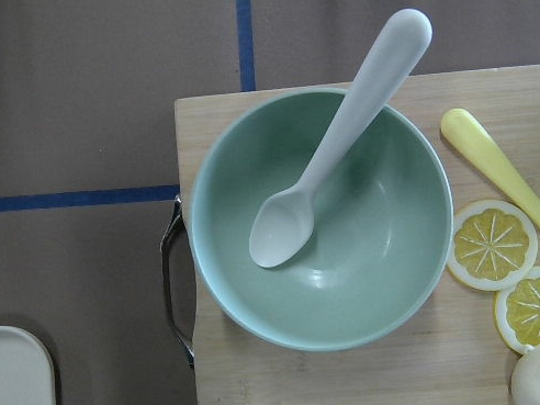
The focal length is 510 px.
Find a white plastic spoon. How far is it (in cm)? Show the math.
Pixel: (283, 225)
Edge pixels: (257, 264), (423, 14)
Apparent span = sqrt((423 - 257)^2 + (264 - 14)^2) = 300 px
True span ≈ 16.1 cm
Distance = focal length * true span / apparent span = 510 * 16.1 / 300 = 27.4 cm
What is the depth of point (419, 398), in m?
0.33
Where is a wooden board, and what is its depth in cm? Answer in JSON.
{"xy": [429, 384], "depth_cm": 33.1}
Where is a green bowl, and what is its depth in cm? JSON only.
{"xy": [369, 267], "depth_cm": 30.0}
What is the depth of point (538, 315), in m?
0.33
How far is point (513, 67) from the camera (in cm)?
33.0
